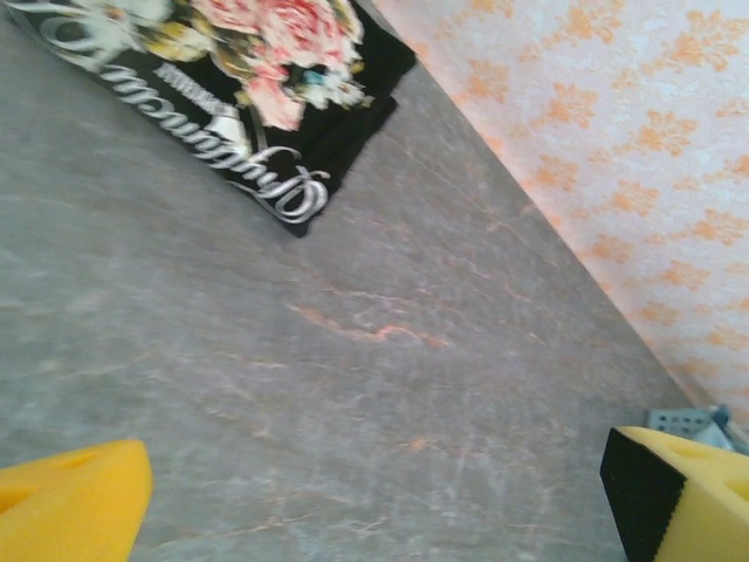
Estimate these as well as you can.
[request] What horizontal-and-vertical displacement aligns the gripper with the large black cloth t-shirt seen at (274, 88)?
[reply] Left by 7.9 cm / up by 5.2 cm
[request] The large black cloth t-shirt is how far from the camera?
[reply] 35.4 cm
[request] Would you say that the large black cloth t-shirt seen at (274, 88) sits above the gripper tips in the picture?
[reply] Yes
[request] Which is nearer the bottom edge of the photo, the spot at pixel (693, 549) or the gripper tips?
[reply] The spot at pixel (693, 549)
